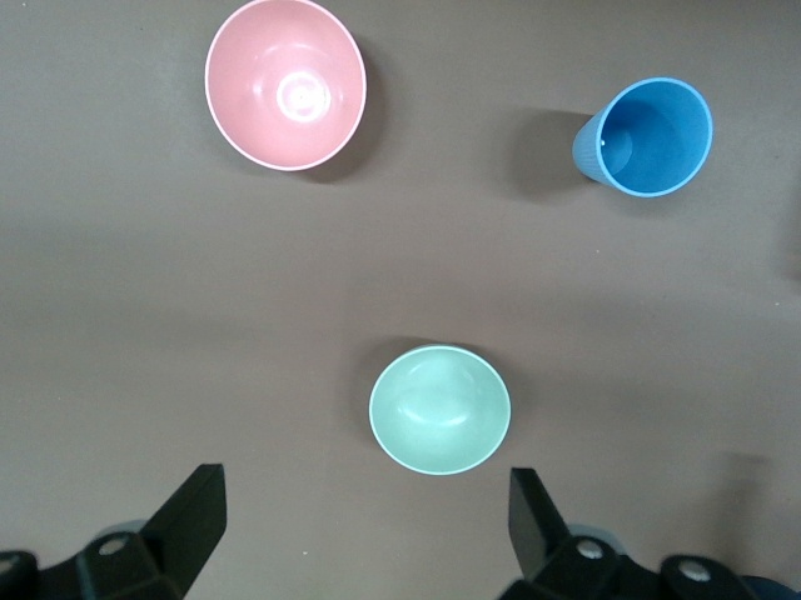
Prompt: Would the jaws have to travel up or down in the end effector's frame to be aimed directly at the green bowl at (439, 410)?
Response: Down.

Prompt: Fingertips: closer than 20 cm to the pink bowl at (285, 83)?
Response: No.

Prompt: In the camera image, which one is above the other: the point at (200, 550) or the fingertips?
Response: The fingertips.

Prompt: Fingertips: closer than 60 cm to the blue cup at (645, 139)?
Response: Yes.

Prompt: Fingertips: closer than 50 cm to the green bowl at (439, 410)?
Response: Yes.

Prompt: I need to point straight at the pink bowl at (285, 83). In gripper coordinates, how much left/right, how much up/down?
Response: Left by 9.4 cm; up by 22.7 cm.

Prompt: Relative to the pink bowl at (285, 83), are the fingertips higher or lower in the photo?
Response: Lower.

